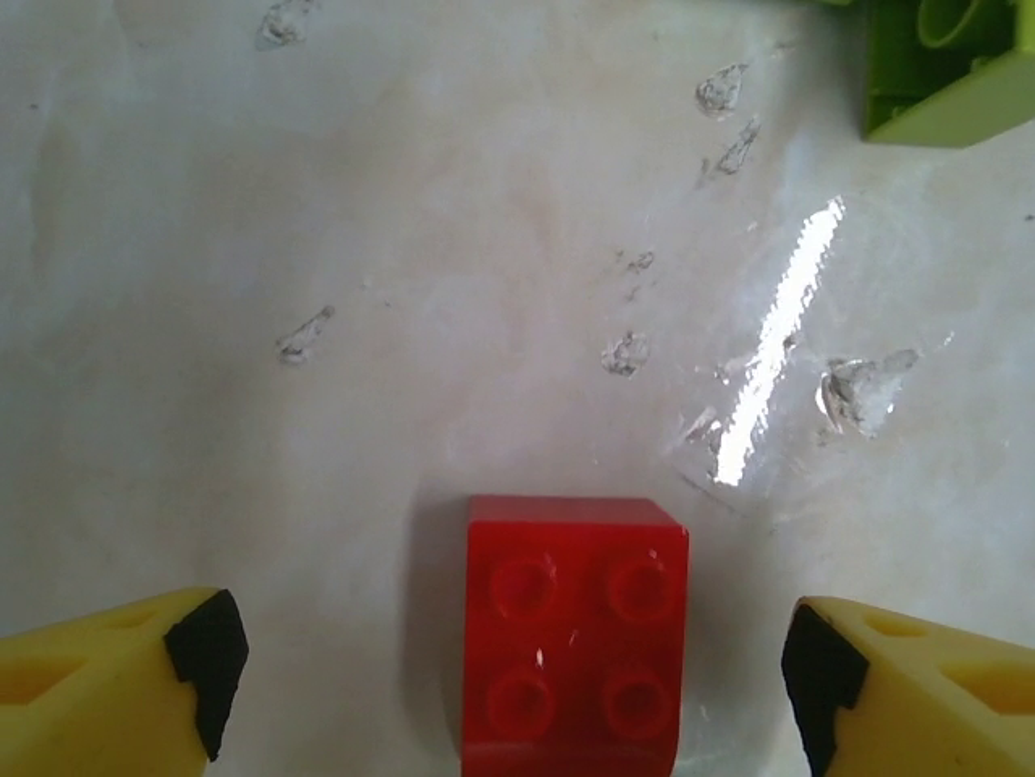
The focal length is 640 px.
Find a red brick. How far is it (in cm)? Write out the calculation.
Position in the image: (574, 640)
Edges: (465, 636), (683, 643)
Apparent size = √((683 - 465)² + (643 - 636)²) = 218 px
Physical size ≈ 3.1 cm
Depth = focal length × physical size / apparent size = 640 × 3.1 / 218 = 9.1 cm
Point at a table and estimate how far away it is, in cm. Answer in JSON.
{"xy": [405, 243], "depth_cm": 10.5}
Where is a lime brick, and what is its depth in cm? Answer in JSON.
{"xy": [946, 65], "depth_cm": 9.7}
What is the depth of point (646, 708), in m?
0.088
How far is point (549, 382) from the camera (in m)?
0.107
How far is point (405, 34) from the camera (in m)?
0.104
